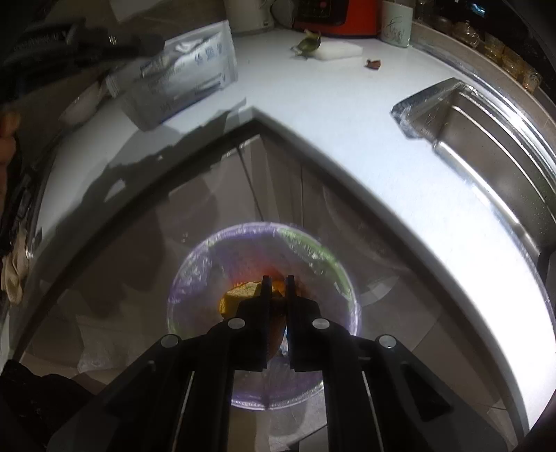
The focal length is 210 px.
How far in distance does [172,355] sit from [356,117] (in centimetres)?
23.7

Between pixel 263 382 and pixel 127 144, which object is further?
pixel 263 382

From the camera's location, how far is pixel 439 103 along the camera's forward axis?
0.213m

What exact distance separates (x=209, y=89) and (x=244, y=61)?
9.95 inches

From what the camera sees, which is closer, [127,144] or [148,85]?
[148,85]

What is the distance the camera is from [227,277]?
0.369m

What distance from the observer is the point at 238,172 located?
0.985 feet

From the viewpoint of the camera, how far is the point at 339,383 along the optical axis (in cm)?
4.6

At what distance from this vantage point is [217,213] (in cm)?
33.3

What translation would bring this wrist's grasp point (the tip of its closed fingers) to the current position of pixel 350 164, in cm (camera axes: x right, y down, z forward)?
(5.9, -8.9, 3.3)

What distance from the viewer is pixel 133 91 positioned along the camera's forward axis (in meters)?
0.109

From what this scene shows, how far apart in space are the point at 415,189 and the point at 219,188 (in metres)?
0.250

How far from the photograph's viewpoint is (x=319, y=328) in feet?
0.234

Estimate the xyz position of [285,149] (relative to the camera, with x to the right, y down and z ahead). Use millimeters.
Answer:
(9, -95, 243)

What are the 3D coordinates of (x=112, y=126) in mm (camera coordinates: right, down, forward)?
(-310, -192, 277)

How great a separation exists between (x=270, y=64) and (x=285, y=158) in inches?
7.43

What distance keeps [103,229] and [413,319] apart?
39.7cm

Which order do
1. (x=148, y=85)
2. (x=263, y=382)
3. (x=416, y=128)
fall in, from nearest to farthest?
(x=148, y=85) → (x=416, y=128) → (x=263, y=382)

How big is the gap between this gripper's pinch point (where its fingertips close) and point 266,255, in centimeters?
22.7

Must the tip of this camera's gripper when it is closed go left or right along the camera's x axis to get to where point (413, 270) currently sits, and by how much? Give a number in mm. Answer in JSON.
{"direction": "right", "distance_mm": 125}

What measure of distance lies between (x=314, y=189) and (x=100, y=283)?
13.54 inches

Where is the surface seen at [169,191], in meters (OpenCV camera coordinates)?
(-0.136, -0.047, 0.242)

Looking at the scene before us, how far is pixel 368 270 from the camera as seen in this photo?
0.254m

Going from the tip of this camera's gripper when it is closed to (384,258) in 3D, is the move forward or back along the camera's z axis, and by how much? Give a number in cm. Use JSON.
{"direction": "forward", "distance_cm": 7.4}

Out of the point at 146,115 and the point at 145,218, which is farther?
the point at 145,218

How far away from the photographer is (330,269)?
0.903ft

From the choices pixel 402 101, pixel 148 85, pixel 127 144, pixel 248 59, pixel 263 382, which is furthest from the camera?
pixel 248 59
